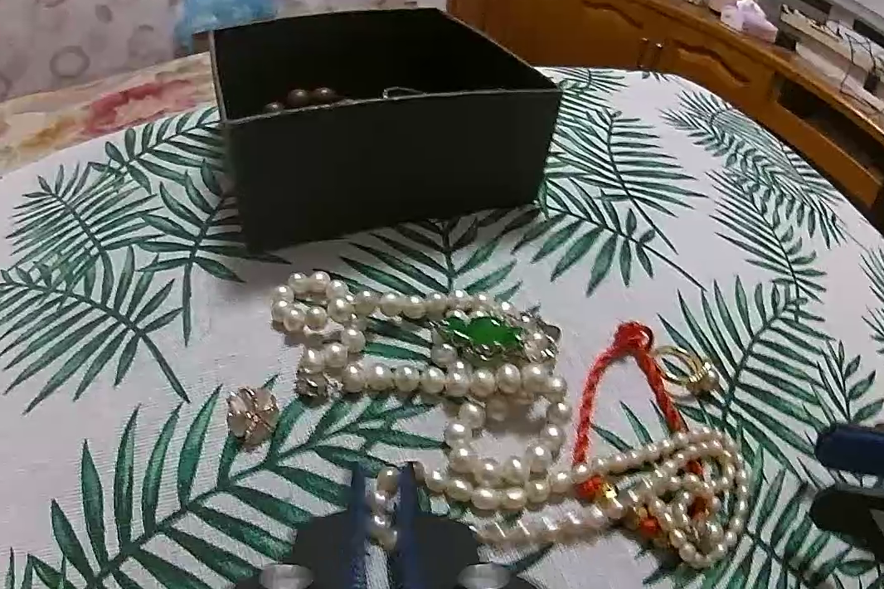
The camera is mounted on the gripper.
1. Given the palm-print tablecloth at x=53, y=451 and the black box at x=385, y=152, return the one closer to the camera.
palm-print tablecloth
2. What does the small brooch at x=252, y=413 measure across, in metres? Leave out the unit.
0.015
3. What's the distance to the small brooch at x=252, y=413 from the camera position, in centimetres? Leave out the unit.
13.5
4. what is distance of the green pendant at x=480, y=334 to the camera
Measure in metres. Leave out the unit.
0.149
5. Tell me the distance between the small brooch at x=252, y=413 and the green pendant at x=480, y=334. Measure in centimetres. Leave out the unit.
6.9
